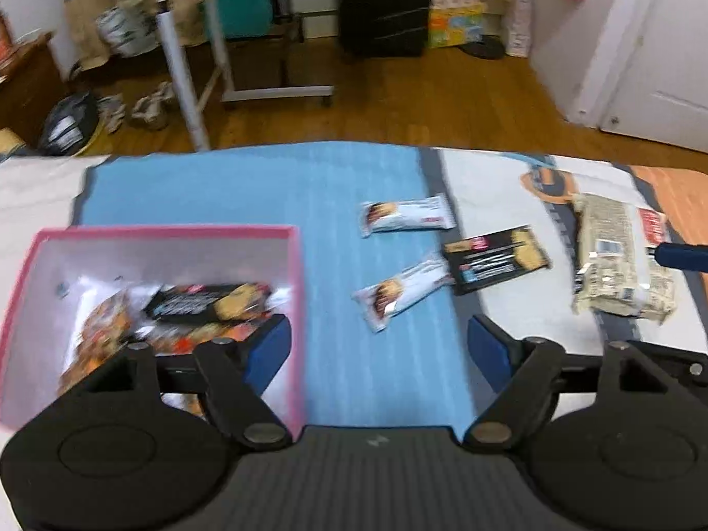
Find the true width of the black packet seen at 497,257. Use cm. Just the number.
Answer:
6
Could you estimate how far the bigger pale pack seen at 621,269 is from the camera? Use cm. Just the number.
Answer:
37
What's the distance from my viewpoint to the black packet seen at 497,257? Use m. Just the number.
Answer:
0.40
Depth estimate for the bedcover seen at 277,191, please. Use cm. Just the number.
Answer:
47
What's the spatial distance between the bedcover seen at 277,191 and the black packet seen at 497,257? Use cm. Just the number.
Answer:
27
